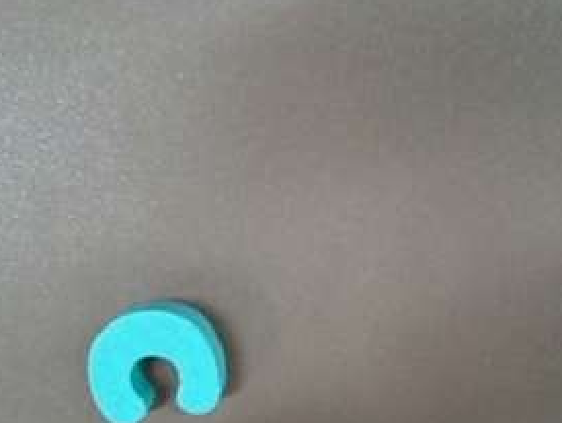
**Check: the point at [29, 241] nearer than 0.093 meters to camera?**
No.

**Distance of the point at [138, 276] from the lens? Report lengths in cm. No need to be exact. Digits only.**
15

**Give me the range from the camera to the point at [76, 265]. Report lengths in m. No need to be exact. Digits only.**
0.15

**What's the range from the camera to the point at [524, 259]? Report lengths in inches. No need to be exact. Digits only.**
6

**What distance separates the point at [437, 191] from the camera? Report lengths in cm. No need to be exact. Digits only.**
15

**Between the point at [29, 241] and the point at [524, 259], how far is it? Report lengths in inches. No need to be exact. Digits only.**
4

